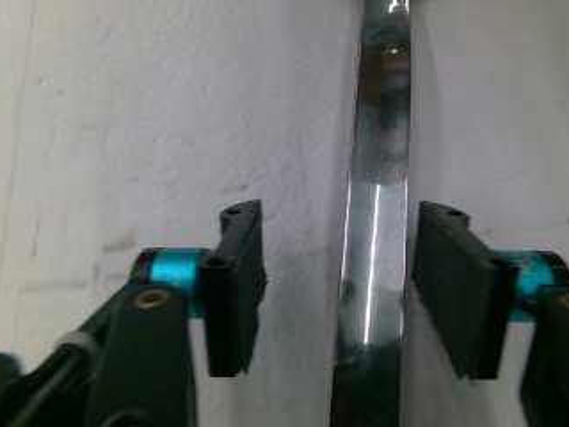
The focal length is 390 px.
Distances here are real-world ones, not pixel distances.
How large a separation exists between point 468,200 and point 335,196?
0.041m

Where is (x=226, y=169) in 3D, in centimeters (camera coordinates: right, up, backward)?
(-1.9, 1.4, -12.6)

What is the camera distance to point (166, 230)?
0.122m

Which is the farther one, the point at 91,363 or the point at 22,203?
the point at 22,203

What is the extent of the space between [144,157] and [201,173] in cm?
2.1

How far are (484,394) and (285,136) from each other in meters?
0.095

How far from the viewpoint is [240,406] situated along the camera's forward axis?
0.104 m

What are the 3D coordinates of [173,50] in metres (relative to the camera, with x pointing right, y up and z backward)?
(-0.041, 0.060, -0.143)

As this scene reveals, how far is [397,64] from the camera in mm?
107

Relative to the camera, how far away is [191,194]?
12.5 cm

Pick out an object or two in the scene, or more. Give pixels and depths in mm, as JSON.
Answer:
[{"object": "ladle handle", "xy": [374, 223], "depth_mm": 93}]

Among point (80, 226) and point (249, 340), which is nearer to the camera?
point (249, 340)

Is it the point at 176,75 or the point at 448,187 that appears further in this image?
the point at 176,75

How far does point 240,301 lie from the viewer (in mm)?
77

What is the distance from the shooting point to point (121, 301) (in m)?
0.070

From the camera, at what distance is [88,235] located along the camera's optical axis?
124 mm

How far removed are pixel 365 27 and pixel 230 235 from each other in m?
0.080

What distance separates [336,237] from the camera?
11.6 cm
